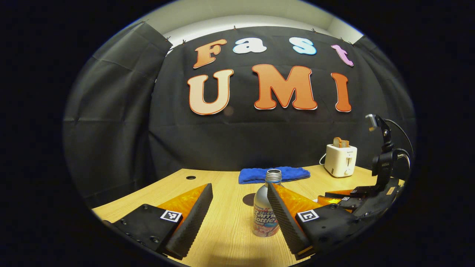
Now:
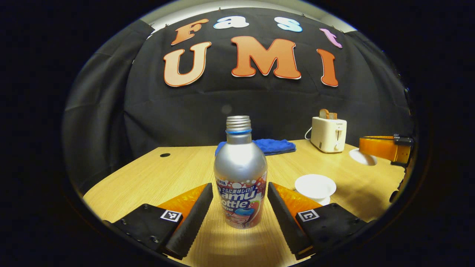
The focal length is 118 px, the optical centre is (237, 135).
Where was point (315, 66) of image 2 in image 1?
[330, 92]
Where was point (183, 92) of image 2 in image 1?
[209, 121]
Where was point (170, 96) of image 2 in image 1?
[196, 123]
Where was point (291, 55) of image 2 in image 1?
[308, 84]
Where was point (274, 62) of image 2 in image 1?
[293, 93]
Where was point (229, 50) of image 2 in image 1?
[251, 80]
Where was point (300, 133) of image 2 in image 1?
[315, 159]
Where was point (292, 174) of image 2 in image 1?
hidden
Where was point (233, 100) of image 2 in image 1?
[256, 131]
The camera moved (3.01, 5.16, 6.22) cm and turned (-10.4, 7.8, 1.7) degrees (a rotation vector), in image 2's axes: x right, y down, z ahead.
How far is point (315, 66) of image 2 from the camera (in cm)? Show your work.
In image 1: (330, 92)
Lens distortion: too large to triangulate
Estimated depth ≈ 48.4 cm
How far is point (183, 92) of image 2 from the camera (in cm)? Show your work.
In image 1: (209, 121)
Lens distortion: too large to triangulate
Estimated depth ≈ 49.4 cm
